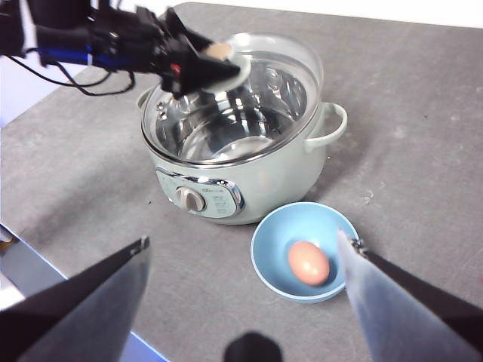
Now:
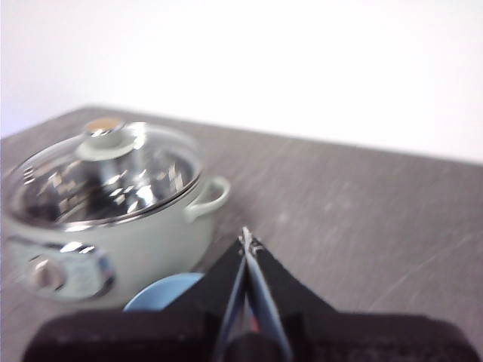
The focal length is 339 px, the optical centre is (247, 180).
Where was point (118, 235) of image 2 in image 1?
[247, 170]
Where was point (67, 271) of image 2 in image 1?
[207, 198]
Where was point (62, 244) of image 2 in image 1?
[200, 178]
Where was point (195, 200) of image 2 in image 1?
[312, 131]
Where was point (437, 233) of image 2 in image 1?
out of view
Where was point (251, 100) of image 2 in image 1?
out of view
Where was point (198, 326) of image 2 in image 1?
on the gripper
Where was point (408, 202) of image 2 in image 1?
out of view
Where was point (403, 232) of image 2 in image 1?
out of view
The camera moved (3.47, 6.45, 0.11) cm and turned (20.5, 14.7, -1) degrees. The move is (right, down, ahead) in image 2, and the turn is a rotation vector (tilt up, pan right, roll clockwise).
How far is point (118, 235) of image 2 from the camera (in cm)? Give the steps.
In image 1: (247, 170)
Lens distortion: small
Corrected for the turn = (247, 170) rotated by (-20.5, -14.7, 1) degrees = (154, 297)
Disparity in y = 297 - 235 = 62 px
Pixels from centre = 297 - 180 = 117 px
Depth = (focal length × move down - pixels from centre × move ahead) / disparity = (339 × 6.45 - 117 × 0.11) / 62 = (2186.55 - 12.87) / 62 = 2173.68 / 62 = 35.1 cm
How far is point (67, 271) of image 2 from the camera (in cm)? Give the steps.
In image 1: (207, 198)
Lens distortion: small
Corrected for the turn = (207, 198) rotated by (-20.5, -14.7, 1) degrees = (103, 333)
Disparity in y = 333 - 271 = 62 px
Pixels from centre = 333 - 180 = 153 px
Depth = (focal length × move down - pixels from centre × move ahead) / disparity = (339 × 6.45 - 153 × 0.11) / 62 = (2186.55 - 16.83) / 62 = 2169.72 / 62 = 35.0 cm
